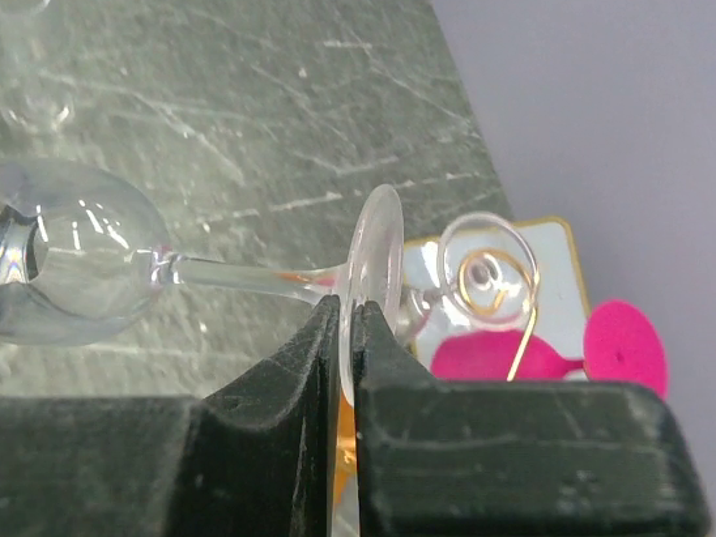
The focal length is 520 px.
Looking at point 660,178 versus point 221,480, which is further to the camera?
point 660,178

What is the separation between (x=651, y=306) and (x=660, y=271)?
4.7 centimetres

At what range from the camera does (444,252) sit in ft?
0.96

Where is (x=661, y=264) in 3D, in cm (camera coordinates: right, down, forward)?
(35.4, -0.4, 58.6)

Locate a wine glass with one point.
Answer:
[55,252]

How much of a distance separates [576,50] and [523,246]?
435mm

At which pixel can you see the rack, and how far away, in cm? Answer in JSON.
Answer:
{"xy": [486, 276], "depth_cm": 30.5}

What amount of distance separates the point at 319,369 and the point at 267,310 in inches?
19.59

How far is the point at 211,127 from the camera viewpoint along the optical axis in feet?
2.00

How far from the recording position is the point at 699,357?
57.1 cm

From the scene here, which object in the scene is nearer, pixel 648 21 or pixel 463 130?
pixel 648 21

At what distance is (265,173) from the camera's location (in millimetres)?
623

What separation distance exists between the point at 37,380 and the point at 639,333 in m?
0.50

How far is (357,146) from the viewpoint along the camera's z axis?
0.69 meters

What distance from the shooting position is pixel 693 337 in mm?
572

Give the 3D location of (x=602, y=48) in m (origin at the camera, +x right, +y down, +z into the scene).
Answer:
(0.292, -0.262, 0.591)

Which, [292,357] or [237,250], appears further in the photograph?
[237,250]

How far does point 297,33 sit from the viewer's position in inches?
27.36

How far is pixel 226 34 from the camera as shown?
64.9 centimetres
